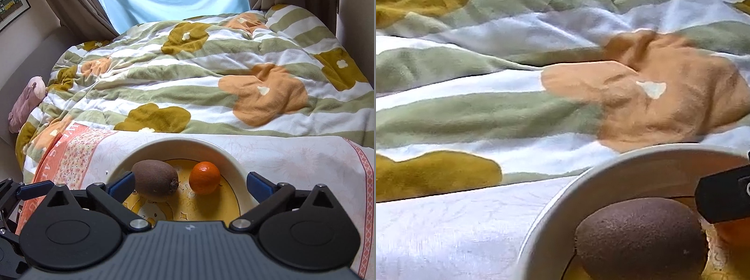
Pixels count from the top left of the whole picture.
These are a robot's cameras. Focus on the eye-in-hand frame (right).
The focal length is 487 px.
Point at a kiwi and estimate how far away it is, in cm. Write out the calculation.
Pixel: (640, 249)
Edges: (579, 262), (706, 236)
Size in the image = √((706 - 579)² + (262 - 236)²) = 130 px
Physical size ≈ 6.4 cm
Distance from the camera = focal length · physical size / size in the image = 487 · 6.4 / 130 = 24.0 cm
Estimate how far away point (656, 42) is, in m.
0.679
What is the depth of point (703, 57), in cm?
63.5
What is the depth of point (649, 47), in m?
0.677
